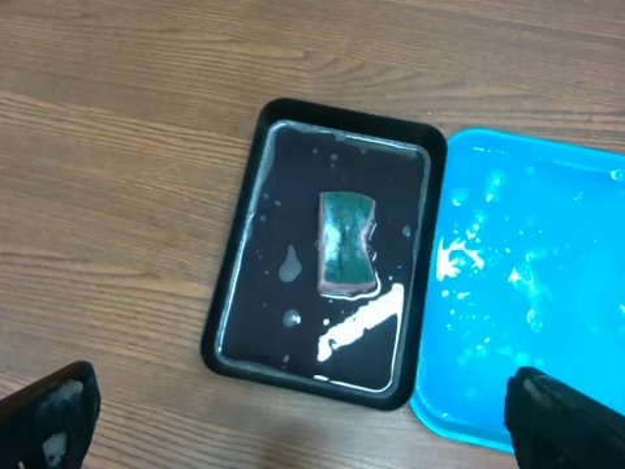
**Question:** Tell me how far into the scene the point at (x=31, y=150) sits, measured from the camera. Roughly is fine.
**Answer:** 45 centimetres

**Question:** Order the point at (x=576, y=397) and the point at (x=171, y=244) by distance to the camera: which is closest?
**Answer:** The point at (x=576, y=397)

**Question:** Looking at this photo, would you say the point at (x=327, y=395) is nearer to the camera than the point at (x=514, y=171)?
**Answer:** Yep

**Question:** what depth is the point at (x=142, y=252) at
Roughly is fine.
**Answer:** 42 centimetres

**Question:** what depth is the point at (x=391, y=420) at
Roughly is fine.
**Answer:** 38 centimetres

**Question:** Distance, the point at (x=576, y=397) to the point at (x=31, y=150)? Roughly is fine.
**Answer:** 52 centimetres

